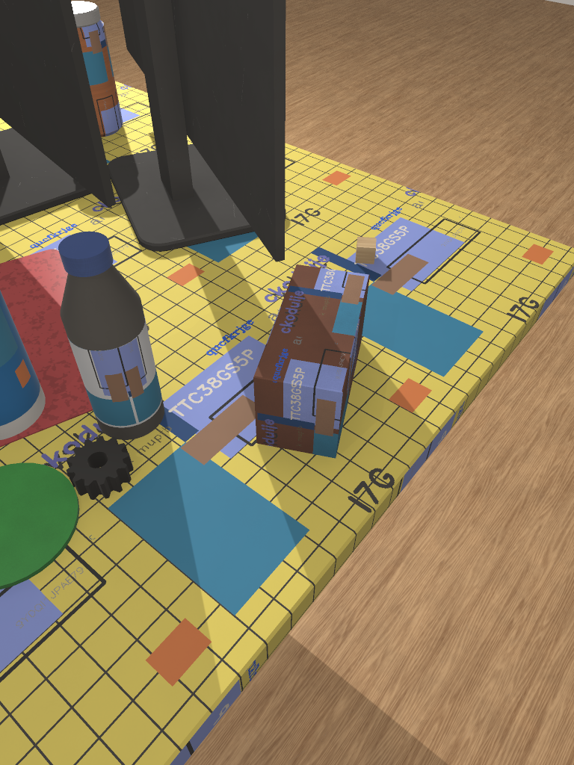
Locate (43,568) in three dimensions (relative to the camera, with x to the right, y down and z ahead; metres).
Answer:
(-0.157, 0.120, 0.383)

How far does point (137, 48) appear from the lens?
763 millimetres

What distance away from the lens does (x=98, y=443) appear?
43.3cm

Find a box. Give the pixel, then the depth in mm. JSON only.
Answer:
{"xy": [311, 361], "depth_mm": 413}

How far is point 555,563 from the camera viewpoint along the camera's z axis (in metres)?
1.133

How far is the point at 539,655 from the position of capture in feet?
3.332

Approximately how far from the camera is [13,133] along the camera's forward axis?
2.656 ft

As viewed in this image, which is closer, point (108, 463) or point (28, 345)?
point (108, 463)

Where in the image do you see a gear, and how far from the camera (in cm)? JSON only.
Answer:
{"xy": [95, 459], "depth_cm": 43.2}

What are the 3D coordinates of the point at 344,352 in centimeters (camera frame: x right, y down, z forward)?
(4.1, -2.1, 41.9)

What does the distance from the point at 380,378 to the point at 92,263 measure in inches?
10.08

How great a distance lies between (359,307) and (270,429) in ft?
0.378

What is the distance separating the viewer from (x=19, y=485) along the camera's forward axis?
42.3cm

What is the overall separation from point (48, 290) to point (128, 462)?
0.245m

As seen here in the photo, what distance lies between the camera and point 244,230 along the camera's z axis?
0.653m

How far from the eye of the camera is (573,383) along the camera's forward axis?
146.2 cm

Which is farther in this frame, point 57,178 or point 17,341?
point 57,178

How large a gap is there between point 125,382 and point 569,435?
3.959 feet
